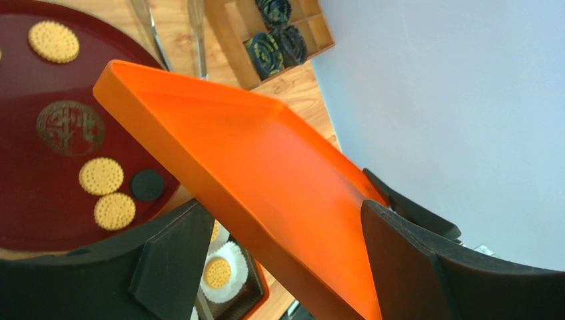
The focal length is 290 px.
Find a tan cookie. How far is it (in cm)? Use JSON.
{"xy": [100, 175], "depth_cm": 36.6}
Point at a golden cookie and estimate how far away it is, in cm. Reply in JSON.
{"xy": [114, 208], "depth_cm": 37.3}
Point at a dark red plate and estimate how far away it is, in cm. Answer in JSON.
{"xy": [59, 130], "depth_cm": 34.9}
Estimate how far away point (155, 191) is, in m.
0.41
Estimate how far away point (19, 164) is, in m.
0.32
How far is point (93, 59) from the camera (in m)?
0.39
